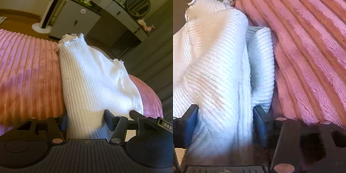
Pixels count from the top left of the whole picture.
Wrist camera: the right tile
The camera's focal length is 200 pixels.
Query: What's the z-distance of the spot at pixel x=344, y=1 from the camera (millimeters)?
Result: Approximately 130 mm.
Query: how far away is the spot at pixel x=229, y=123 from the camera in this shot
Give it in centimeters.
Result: The camera is 11.2 cm from the spot at pixel x=229, y=123.
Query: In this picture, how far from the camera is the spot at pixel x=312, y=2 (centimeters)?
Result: Estimated at 15.1 cm.
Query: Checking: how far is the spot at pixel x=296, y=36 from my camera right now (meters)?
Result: 0.150 m.
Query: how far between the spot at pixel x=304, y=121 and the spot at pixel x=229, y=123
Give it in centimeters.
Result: Somewhere around 4.7 cm.
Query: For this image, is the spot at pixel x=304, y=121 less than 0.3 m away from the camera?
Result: yes
